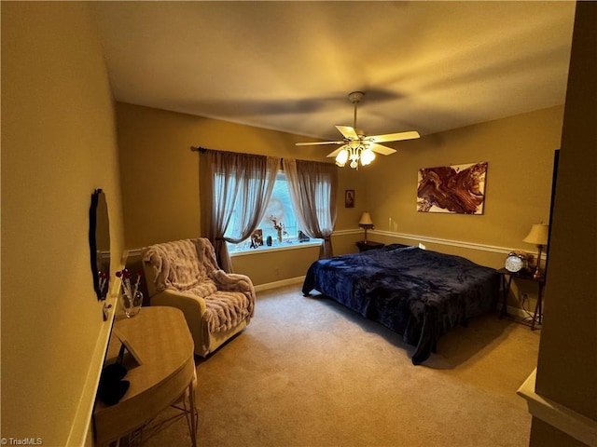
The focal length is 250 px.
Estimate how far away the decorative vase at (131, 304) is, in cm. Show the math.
Edges: (131, 292), (131, 317)
Actual size ~ 19.0 cm
Apparent size = 317 - 292 = 25 px
Depth = focal length * actual size / apparent size = 250 * 19.0 / 25 = 190.0 cm
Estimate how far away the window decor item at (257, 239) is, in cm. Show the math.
Edges: (256, 228), (256, 248)
Actual size ~ 31.3 cm
Apparent size = 248 - 228 = 20 px
Depth = focal length * actual size / apparent size = 250 * 31.3 / 20 = 391.2 cm
